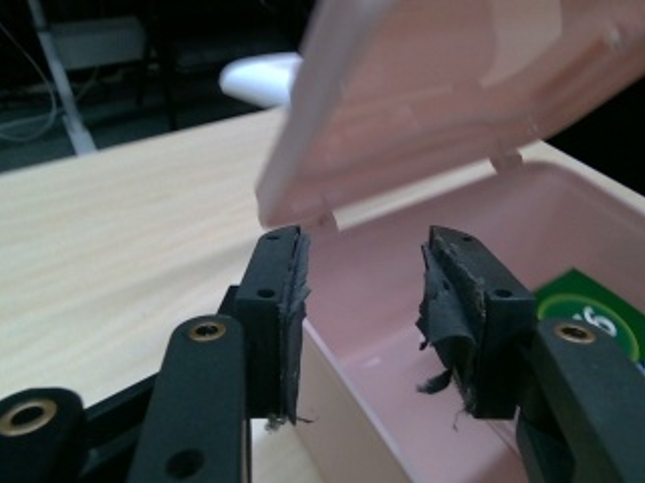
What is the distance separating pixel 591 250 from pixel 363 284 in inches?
6.08

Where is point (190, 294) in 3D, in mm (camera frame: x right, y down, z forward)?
(-105, 42, 349)

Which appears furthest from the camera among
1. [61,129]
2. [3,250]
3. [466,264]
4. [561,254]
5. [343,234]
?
[61,129]

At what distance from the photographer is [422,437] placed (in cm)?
27.4

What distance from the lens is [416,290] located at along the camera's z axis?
0.310 m

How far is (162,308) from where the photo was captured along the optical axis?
1.105ft

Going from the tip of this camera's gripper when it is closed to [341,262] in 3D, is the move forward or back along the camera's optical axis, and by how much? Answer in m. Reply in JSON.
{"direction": "forward", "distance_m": 0.137}

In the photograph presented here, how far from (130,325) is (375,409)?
18.7cm

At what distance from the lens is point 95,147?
5.146ft

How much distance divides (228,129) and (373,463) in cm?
45.8

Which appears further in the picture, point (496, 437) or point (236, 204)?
point (236, 204)

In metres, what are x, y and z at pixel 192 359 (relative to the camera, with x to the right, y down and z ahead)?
(-0.019, 0.017, 0.063)

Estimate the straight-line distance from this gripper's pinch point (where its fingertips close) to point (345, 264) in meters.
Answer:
0.140

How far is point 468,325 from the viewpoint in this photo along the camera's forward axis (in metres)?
0.081

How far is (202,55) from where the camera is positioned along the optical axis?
48.68 inches

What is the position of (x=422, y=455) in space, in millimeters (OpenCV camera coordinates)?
(61, 131, 266)

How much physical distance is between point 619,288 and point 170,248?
1.126ft

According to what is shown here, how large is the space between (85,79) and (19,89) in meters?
0.275

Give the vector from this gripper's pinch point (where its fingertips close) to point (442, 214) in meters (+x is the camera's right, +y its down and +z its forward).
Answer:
(0.063, -0.024, 0.158)

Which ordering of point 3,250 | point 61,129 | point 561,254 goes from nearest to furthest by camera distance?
1. point 561,254
2. point 3,250
3. point 61,129

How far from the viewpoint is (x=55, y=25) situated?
1372 millimetres

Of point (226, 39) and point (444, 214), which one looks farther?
point (226, 39)

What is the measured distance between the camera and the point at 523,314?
2.93 inches

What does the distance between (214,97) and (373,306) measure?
182.3 centimetres

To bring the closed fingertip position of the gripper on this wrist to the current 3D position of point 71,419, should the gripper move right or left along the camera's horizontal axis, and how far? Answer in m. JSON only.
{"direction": "left", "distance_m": 0.043}

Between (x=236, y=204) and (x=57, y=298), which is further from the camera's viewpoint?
(x=236, y=204)

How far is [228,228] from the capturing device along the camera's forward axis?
408 mm
